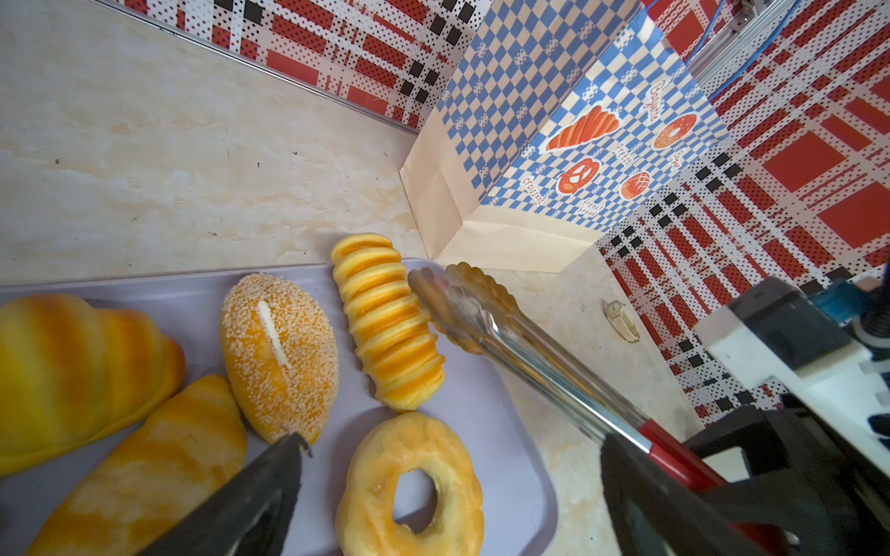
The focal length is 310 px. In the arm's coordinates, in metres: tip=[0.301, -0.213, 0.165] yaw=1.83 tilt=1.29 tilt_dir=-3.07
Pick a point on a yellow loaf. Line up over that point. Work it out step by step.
Yellow loaf: pixel (403, 362)
Where the gripper would land: (312, 528)
Gap right in the image ≈ 0.032 m
Gap up in the image ≈ 0.095 m
Image right, in the arm's axes = (cos(yaw), sin(yaw)) = (cos(1.83), sin(1.83)) = (-0.256, 0.967)
Image up, in the arm's axes = (-sin(yaw), cos(yaw)) = (-0.967, -0.256)
Move = gap right · image right + gap up · image up = 0.032 · (-0.256, 0.967) + 0.095 · (-0.967, -0.256) = (-0.100, 0.007) m
Goal = tip + move = (0.301, -0.213) + (-0.100, 0.007) = (0.201, -0.206) m
Length of the move = √((-0.100)² + 0.007²) = 0.100 m
Lined up before moving (within 0.02 m)? 0.100 ≥ 0.02, so no
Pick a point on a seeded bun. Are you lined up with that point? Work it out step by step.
Seeded bun: pixel (279, 360)
Where the gripper would land: (312, 528)
Gap right in the image ≈ -0.051 m
Gap up in the image ≈ 0.063 m
Image right, in the arm's axes = (cos(yaw), sin(yaw)) = (cos(1.83), sin(1.83)) = (-0.256, 0.967)
Image up, in the arm's axes = (-sin(yaw), cos(yaw)) = (-0.967, -0.256)
Move = gap right · image right + gap up · image up = -0.051 · (-0.256, 0.967) + 0.063 · (-0.967, -0.256) = (-0.048, -0.065) m
Goal = tip + move = (0.301, -0.213) + (-0.048, -0.065) = (0.253, -0.278) m
Length of the move = √((-0.048)² + (-0.065)²) = 0.081 m
Lined up (within 0.02 m)? 0.081 ≥ 0.02, so no
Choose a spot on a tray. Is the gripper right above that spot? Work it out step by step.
Tray: pixel (181, 300)
Where the gripper would land: (312, 528)
Gap right in the image ≈ -0.120 m
Gap up in the image ≈ 0.108 m
Image right, in the arm's axes = (cos(yaw), sin(yaw)) = (cos(1.83), sin(1.83)) = (-0.256, 0.967)
Image up, in the arm's axes = (-sin(yaw), cos(yaw)) = (-0.967, -0.256)
Move = gap right · image right + gap up · image up = -0.120 · (-0.256, 0.967) + 0.108 · (-0.967, -0.256) = (-0.074, -0.144) m
Goal = tip + move = (0.301, -0.213) + (-0.074, -0.144) = (0.227, -0.357) m
Length of the move = √((-0.074)² + (-0.144)²) = 0.162 m
Lined up (within 0.02 m)? 0.162 ≥ 0.02, so no
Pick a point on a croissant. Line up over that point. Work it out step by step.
Croissant: pixel (91, 365)
Where the gripper would land: (312, 528)
Gap right in the image ≈ -0.119 m
Gap up in the image ≈ 0.041 m
Image right, in the arm's axes = (cos(yaw), sin(yaw)) = (cos(1.83), sin(1.83)) = (-0.256, 0.967)
Image up, in the arm's axes = (-sin(yaw), cos(yaw)) = (-0.967, -0.256)
Move = gap right · image right + gap up · image up = -0.119 · (-0.256, 0.967) + 0.041 · (-0.967, -0.256) = (-0.009, -0.126) m
Goal = tip + move = (0.301, -0.213) + (-0.009, -0.126) = (0.292, -0.339) m
Length of the move = √((-0.009)² + (-0.126)²) = 0.126 m
Lined up before moving (within 0.02 m)? 0.126 ≥ 0.02, so no
